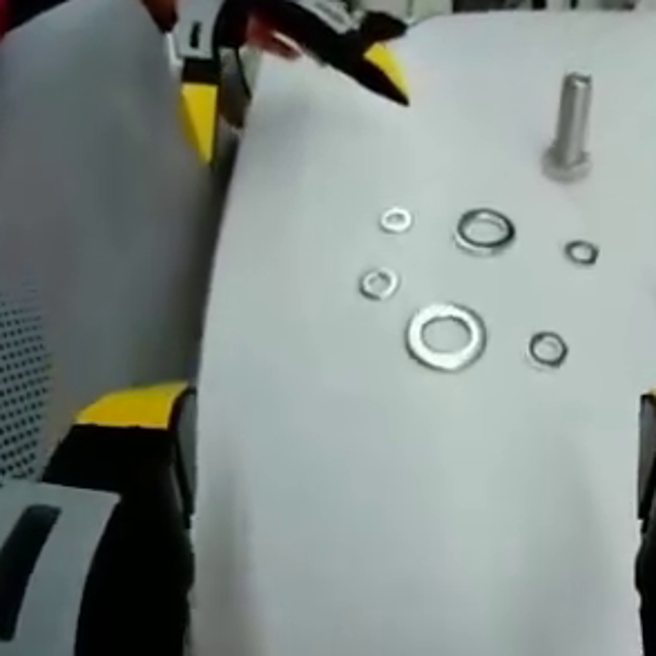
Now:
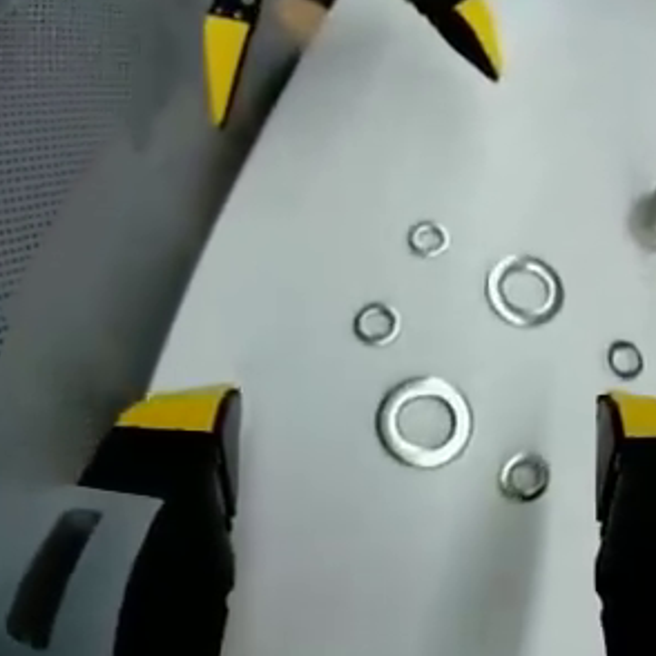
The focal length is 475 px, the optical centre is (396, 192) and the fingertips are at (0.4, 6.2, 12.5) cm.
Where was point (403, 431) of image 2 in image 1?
[431, 346]
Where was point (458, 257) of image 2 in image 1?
[423, 225]
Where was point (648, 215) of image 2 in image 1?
[556, 158]
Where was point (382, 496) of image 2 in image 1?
[433, 400]
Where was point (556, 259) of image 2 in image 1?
[498, 205]
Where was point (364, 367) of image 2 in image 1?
[379, 314]
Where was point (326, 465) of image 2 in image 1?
[377, 392]
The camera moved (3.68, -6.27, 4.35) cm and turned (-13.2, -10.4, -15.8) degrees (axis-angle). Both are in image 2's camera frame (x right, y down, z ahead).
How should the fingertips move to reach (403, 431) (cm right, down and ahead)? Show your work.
Match in image 1: (431, 346)
Lens distortion: too large to triangulate
Estimated depth ≈ 16.4 cm
Right of the camera ≈ 0.2 cm
Down from the camera ≈ 9.1 cm
Offset = (right, down, depth) − fingertips = (0.2, 9.1, 16.4) − (0.4, 6.2, 12.5) = (-0.2, 2.9, 3.9) cm
Between the fingers? no
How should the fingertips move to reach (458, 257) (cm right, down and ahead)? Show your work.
Match in image 1: (423, 225)
Lens distortion: small
With the camera's turn undone = (423, 225) rotated by (13.2, 10.4, 15.8) degrees = (516, 134)
Parallax in y = 134 − 257 = -123 px
Pixels from centre = 134 − 192 = -58 px
Depth = (focal length × move down − pixels from centre × move ahead) / parallax = (475 × (-6.27) − (-58) × 4.35) / (-123) = (-2978.25 − (-252.3)) / (-123) = -2725.95 / (-123) = 22.2 cm
Right of the camera = (x − centre x) × depth / focal length = (458 − 396) × 22.2 / 475 = 2.9 cm
Down from the camera = (y − centre y) × depth / focal length = (257 − 192) × 22.2 / 475 = 3.0 cm
Offset = (right, down, depth) − fingertips = (2.9, 3.0, 22.2) − (0.4, 6.2, 12.5) = (2.5, -3.2, 9.7) cm
Between the fingers? no
